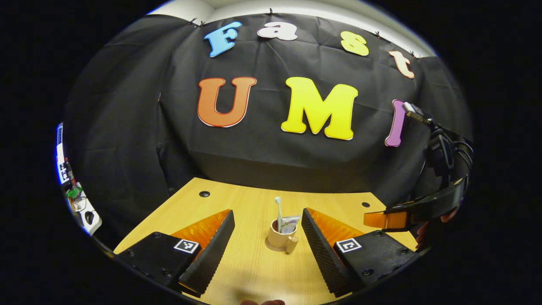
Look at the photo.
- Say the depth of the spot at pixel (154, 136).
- ~53.9 centimeters
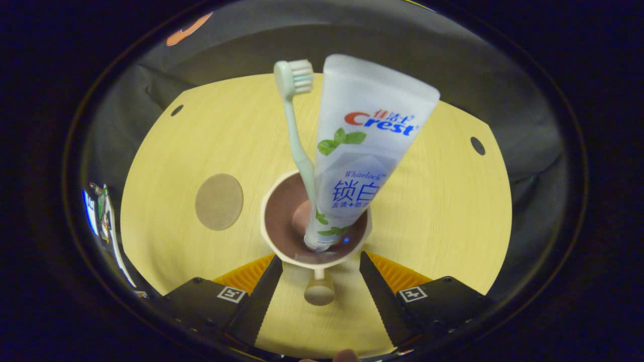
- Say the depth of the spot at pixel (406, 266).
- ~17.4 centimeters
